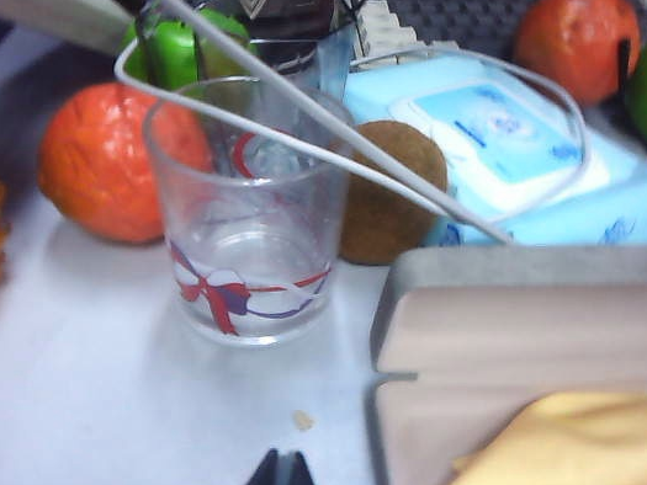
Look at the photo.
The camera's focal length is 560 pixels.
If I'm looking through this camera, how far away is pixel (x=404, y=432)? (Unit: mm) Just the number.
222
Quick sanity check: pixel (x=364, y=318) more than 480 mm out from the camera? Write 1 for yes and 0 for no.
0
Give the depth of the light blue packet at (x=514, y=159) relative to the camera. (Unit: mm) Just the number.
292
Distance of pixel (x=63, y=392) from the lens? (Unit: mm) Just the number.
229
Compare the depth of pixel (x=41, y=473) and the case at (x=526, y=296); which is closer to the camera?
case at (x=526, y=296)
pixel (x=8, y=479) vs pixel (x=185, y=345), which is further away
pixel (x=185, y=345)
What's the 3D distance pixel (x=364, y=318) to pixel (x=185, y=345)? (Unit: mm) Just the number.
82
